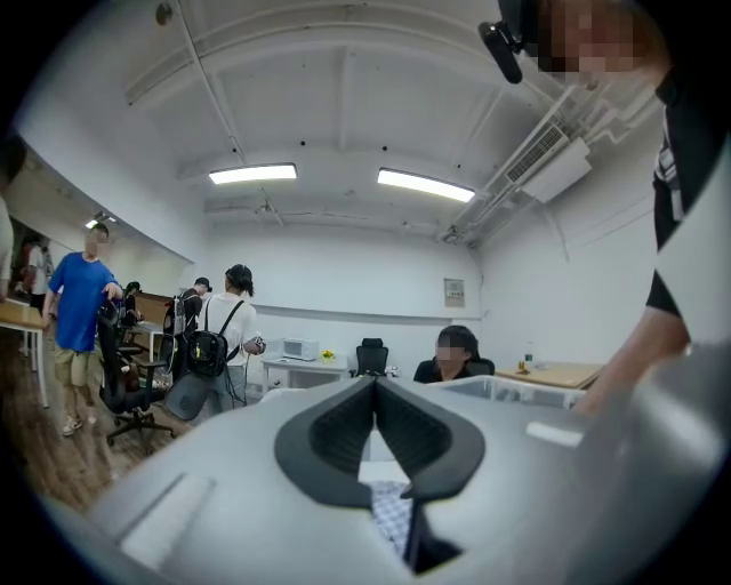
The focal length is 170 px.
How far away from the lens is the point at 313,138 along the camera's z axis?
1.657 meters

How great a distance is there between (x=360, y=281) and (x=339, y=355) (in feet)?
4.066

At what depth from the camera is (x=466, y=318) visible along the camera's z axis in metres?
2.934

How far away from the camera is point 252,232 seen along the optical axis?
2858 mm

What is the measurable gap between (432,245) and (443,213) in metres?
0.642

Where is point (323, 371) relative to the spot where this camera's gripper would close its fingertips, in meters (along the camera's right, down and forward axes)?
(-0.468, 0.788, 1.580)

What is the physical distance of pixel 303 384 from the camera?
7.778 feet

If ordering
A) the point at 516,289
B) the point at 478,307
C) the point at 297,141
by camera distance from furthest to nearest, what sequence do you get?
the point at 478,307, the point at 516,289, the point at 297,141

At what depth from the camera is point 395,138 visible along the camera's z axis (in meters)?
1.650

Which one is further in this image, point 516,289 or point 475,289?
point 475,289

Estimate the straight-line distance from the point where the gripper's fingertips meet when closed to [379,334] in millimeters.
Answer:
2752

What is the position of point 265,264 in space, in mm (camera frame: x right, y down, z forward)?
(-1808, -492, 2778)

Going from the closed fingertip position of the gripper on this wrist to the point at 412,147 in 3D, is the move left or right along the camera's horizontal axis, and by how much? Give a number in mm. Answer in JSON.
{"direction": "right", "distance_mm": 558}

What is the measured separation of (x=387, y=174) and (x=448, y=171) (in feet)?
3.401

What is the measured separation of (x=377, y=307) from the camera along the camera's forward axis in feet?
9.277

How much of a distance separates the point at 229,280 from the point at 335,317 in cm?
185.4

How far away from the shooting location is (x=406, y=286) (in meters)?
2.941

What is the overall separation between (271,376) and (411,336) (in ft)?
7.848

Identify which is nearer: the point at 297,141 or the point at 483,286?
the point at 297,141

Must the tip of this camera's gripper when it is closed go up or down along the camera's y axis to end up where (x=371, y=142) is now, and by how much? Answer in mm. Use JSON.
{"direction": "up", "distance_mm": 1891}

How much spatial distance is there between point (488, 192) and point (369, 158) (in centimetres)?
175.4

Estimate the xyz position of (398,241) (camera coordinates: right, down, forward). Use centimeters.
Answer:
(56.4, -93.7, 308.9)

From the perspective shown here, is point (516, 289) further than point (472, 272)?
No

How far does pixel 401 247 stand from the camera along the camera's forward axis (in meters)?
3.074

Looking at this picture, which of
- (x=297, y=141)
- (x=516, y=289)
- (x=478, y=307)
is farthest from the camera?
(x=478, y=307)

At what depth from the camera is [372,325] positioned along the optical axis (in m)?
2.797

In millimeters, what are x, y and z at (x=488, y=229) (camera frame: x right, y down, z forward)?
(2249, -1178, 2724)
